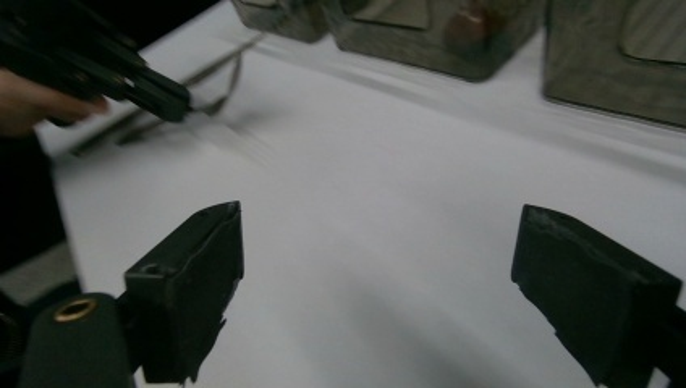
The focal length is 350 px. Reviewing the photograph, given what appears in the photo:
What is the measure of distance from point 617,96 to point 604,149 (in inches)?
1.12

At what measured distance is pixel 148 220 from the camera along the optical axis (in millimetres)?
246

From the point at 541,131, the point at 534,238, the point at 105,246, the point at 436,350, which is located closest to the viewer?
the point at 534,238

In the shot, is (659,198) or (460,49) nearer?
(659,198)

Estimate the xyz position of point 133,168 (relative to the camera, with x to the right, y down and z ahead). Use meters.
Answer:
(-0.179, -0.021, 0.300)

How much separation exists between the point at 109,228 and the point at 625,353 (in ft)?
0.964

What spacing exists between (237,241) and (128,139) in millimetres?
318

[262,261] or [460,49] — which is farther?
[460,49]

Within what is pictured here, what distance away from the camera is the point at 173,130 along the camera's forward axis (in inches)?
12.56

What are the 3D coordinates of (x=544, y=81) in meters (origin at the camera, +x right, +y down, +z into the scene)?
(0.108, -0.060, 0.188)

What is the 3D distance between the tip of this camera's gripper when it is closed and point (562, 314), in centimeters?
5.7

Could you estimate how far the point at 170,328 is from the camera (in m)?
0.060

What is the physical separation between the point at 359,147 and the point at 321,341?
11.7cm

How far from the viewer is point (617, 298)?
0.064 meters

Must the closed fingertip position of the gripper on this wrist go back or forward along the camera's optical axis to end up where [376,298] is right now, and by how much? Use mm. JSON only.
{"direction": "forward", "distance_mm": 41}

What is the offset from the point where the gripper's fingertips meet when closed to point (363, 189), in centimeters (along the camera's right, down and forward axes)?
(0.3, -0.9, 8.3)

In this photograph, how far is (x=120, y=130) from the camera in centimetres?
35.7

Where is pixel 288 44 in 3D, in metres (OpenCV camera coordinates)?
(-0.054, -0.150, 0.352)

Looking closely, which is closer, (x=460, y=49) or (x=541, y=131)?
(x=541, y=131)

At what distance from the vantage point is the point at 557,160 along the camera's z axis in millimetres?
165

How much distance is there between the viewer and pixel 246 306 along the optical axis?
17.3 centimetres

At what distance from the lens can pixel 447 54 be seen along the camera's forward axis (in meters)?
0.221

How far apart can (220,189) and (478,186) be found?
16.4 cm

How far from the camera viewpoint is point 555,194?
15.5 centimetres

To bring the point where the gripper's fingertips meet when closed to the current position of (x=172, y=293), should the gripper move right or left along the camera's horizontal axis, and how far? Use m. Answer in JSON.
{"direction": "left", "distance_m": 0.038}

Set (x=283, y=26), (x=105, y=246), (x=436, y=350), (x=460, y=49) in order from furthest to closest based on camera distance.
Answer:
(x=283, y=26) → (x=105, y=246) → (x=460, y=49) → (x=436, y=350)

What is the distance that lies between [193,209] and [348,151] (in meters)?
0.112
